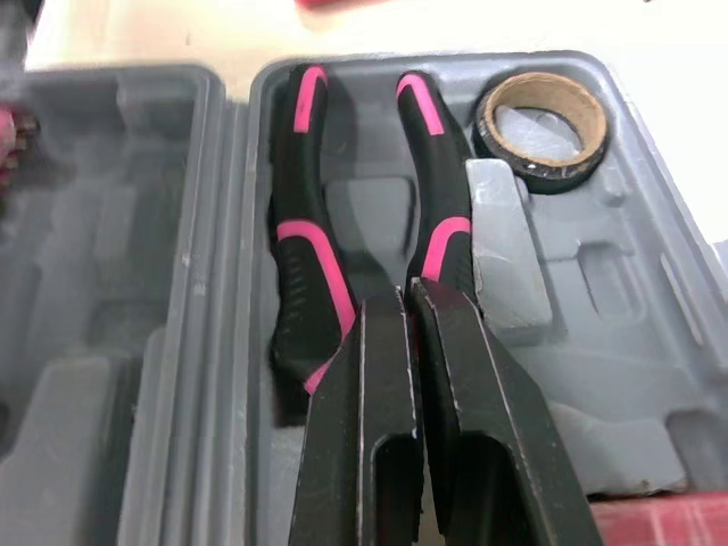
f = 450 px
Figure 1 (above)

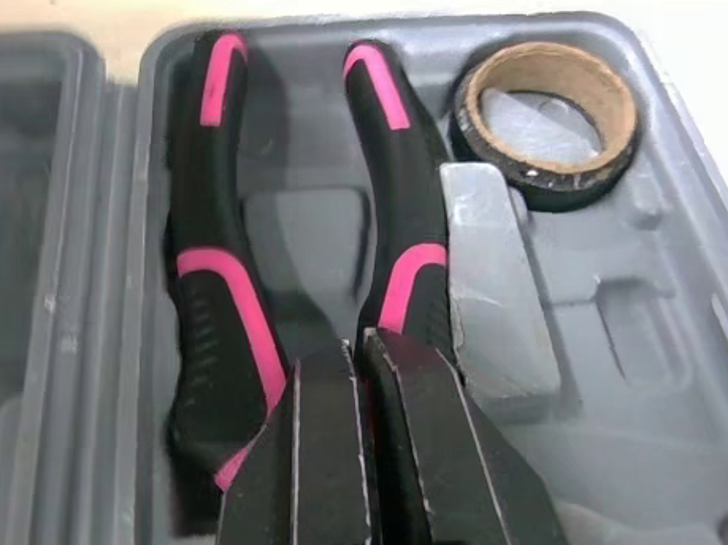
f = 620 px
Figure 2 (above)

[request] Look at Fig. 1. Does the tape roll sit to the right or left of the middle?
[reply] right
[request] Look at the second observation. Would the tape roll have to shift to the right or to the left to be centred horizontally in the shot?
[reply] left
